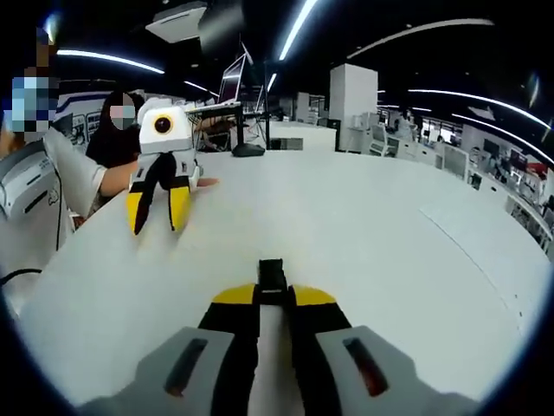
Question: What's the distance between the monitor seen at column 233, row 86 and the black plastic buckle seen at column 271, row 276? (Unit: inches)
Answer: A string stretched from the monitor seen at column 233, row 86 to the black plastic buckle seen at column 271, row 276 would measure 33.9 inches.

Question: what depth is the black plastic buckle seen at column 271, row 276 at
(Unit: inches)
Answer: From the viewpoint of this photo, the black plastic buckle seen at column 271, row 276 is 5.4 inches away.

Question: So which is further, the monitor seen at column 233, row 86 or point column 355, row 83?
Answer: In this photo, of the monitor seen at column 233, row 86 and point column 355, row 83, the more distant one is point column 355, row 83.

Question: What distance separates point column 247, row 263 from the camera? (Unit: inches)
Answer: Point column 247, row 263 sits 6.3 inches from the camera.

